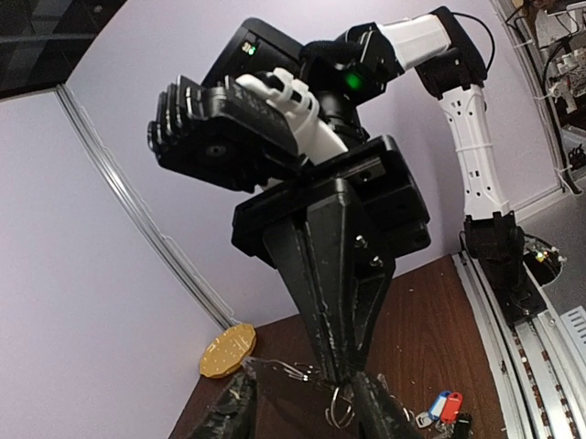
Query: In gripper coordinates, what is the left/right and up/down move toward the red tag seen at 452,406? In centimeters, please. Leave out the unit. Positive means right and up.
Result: +19.7, -26.7
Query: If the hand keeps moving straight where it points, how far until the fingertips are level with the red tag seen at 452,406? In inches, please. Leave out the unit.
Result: 5.5
